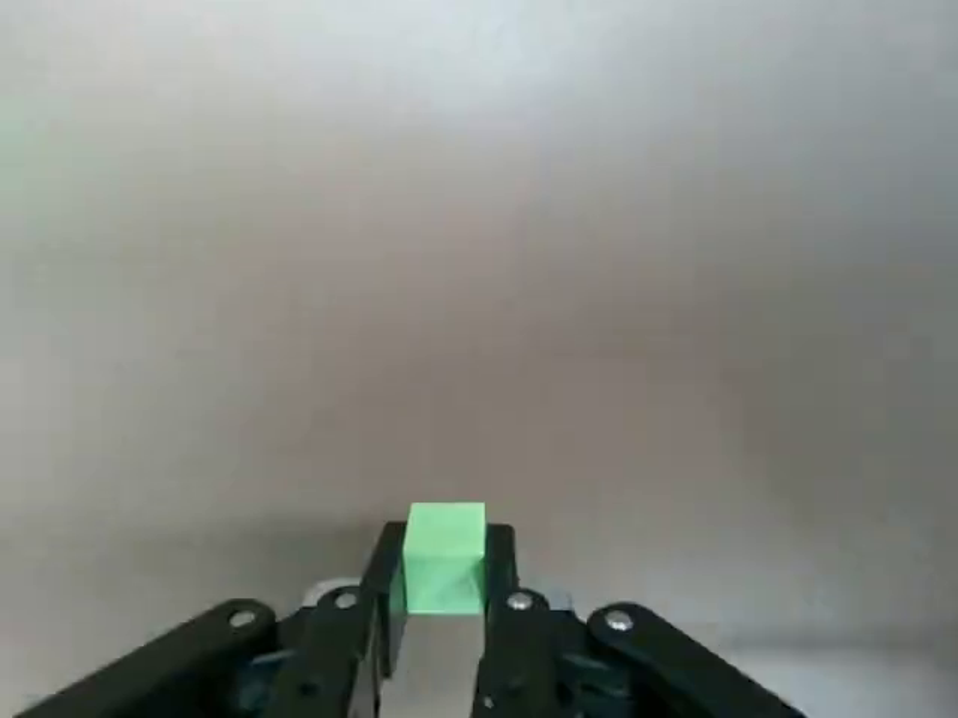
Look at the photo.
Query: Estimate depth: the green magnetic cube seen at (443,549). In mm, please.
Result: The depth is 133 millimeters.
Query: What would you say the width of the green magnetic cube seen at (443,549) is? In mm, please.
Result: 18 millimeters
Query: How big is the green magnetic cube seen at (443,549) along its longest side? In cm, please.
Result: Roughly 2.6 centimeters.
